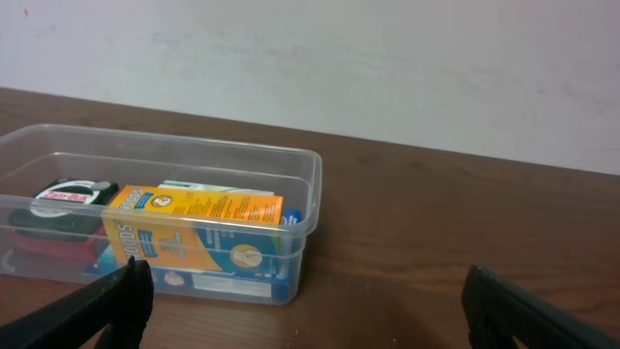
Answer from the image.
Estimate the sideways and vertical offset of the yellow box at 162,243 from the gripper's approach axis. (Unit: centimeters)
You'd move 11.5 centimeters left and 8.2 centimeters down.
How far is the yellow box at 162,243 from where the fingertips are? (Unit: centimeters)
Estimated at 19.0 centimeters.
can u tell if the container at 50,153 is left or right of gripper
Left for the container at 50,153.
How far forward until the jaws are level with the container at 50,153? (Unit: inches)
9.6 inches forward.
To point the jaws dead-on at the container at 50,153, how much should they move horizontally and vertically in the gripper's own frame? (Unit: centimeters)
Go 28.1 centimeters left and 5.0 centimeters down.
